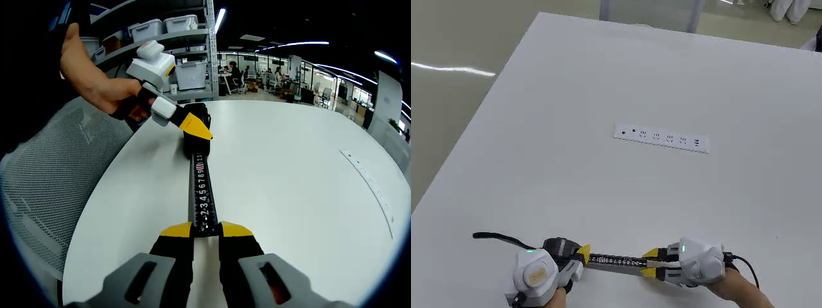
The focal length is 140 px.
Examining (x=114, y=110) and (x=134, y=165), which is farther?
(x=134, y=165)

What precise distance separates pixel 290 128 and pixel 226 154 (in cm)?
23.4

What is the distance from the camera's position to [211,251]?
4.59 inches

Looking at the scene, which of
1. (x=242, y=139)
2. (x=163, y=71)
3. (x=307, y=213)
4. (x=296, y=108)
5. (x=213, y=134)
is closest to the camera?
(x=307, y=213)

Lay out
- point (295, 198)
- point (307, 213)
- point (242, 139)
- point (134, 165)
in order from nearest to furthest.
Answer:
point (307, 213) → point (295, 198) → point (134, 165) → point (242, 139)

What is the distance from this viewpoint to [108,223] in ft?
0.451

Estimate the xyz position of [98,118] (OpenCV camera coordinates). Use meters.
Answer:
(-0.279, -0.101, 0.252)

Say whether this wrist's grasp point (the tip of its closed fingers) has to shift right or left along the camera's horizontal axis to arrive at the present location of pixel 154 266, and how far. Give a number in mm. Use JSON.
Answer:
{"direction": "left", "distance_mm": 30}

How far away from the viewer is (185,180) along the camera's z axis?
0.204 metres

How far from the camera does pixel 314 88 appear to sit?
11.787 ft

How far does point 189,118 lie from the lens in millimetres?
199

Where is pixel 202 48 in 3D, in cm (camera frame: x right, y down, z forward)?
(-9.5, -177.3, 164.9)

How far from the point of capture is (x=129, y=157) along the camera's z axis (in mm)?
264

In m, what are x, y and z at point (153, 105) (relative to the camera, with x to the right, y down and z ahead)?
(-0.079, -0.079, 0.176)

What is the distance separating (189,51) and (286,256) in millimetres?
2420

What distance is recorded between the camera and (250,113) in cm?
43.1

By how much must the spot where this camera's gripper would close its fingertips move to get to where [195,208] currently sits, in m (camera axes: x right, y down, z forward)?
(-0.017, -0.012, 0.003)

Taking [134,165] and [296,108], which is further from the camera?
[296,108]

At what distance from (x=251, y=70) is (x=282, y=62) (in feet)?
5.351

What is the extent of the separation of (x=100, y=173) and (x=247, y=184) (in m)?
0.309

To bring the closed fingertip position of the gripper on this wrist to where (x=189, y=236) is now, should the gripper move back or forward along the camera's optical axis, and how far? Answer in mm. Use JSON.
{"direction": "back", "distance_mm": 45}

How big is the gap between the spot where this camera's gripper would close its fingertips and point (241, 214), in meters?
0.044

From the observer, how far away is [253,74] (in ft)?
15.639

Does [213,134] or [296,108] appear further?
[296,108]

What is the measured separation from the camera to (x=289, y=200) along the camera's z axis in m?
0.156

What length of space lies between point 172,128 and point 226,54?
6.229 m

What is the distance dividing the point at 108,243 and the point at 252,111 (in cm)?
52.6
